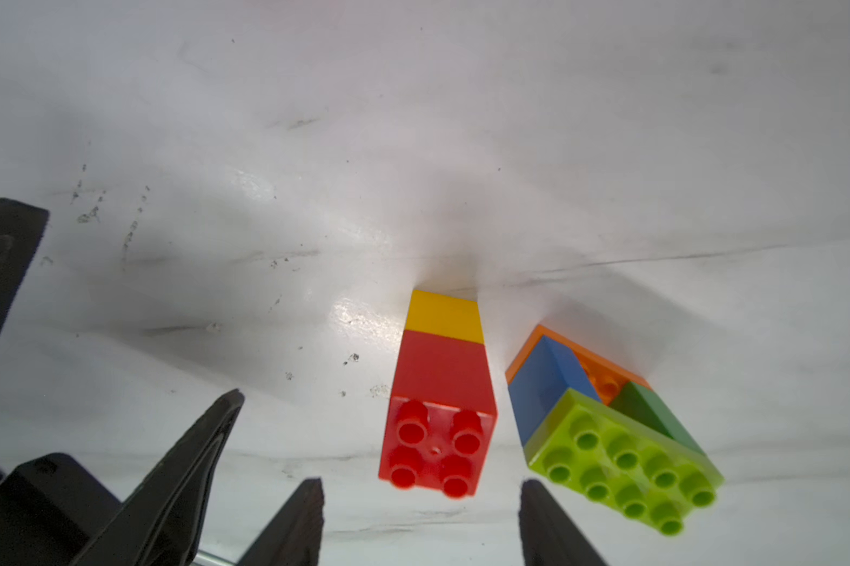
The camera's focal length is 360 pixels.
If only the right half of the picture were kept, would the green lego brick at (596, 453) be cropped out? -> no
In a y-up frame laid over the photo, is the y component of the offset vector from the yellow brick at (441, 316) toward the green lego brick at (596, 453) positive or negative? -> negative
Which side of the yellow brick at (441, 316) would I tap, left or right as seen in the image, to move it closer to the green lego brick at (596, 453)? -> left
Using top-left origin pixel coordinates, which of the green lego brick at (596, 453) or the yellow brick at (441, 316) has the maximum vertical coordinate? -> the green lego brick
